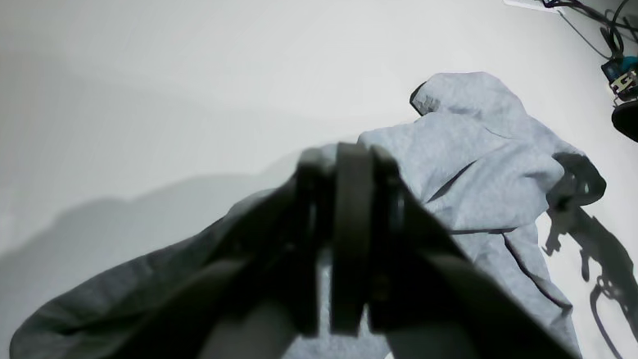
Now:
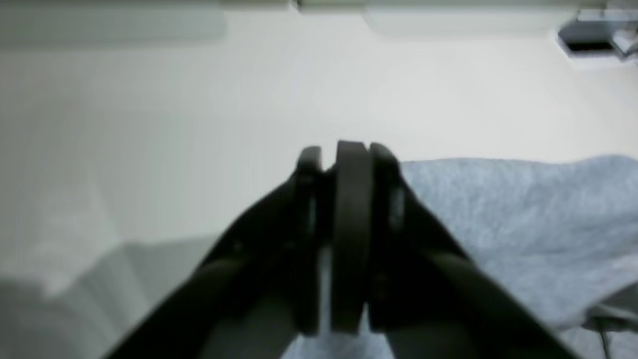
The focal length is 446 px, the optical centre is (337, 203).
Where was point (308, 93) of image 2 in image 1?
out of view
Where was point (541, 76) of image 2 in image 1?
[470, 5]
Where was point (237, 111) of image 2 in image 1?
out of view
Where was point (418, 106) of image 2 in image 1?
[331, 8]
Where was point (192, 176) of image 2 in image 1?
out of view
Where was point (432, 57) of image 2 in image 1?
out of view
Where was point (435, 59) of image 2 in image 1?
out of view
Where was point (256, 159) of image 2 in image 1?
[91, 31]
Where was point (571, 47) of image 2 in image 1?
out of view
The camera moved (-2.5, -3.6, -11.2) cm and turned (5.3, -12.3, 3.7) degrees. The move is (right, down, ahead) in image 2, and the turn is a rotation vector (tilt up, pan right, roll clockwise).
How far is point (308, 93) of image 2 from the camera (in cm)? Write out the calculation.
Same point in image 1: out of view, so can't triangulate
Estimated depth ≈ 53.5 cm
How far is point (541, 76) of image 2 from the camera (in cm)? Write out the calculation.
Same point in image 1: (470, 5)
Lens distortion: small
Without the rotation = (470, 5) rotated by (-5.3, 12.3, -3.7) degrees = (562, 26)
Disparity in y = 26 − 76 = -50 px
Pixels from centre = 26 − 203 = -177 px
Depth = (focal length × move down − pixels from centre × move ahead) / disparity = (446 × (-3.6) − (-177) × (-11.2)) / (-50) = (-1605.6 − 1982.4) / (-50) = -3588 / (-50) = 71.8 cm
